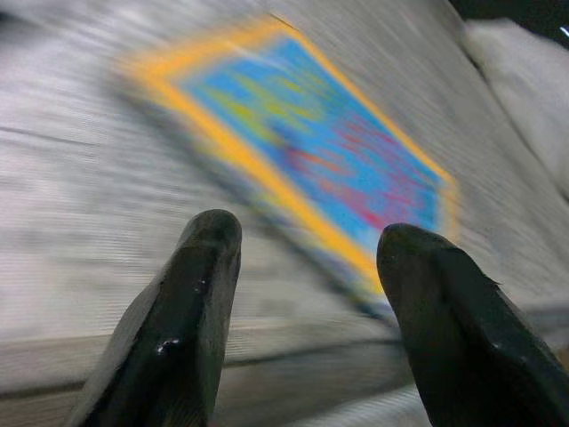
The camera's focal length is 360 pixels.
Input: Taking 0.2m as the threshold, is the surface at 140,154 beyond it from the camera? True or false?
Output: false
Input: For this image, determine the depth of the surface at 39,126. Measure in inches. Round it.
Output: 4in
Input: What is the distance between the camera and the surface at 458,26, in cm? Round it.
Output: 80cm
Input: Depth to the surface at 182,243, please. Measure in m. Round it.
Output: 0.08m
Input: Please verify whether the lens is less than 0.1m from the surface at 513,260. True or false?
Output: false
